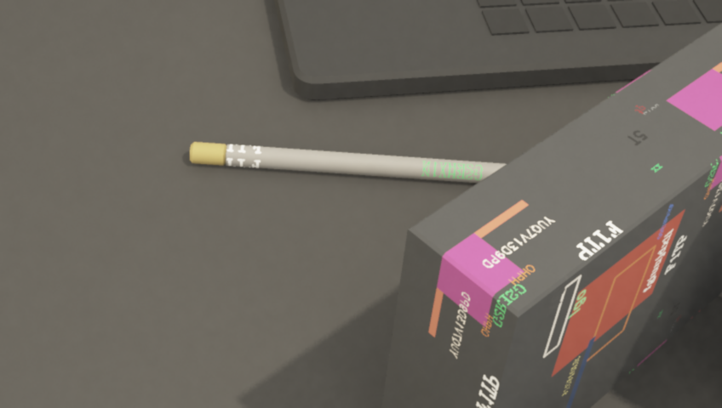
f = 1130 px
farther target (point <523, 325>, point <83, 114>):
Point <83, 114>.
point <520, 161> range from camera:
28.9 cm.
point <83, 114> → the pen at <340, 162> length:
10.1 cm.
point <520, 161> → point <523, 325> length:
4.9 cm.
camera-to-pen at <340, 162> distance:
40.9 cm.
